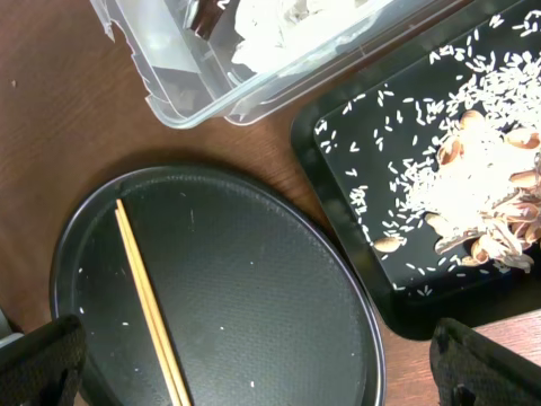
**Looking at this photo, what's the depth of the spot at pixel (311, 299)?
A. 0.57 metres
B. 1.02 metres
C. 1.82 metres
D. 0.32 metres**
D. 0.32 metres

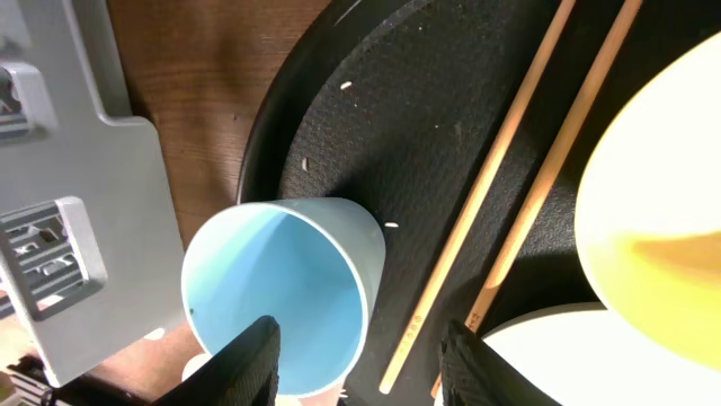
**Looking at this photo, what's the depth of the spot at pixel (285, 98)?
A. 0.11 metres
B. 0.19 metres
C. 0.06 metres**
B. 0.19 metres

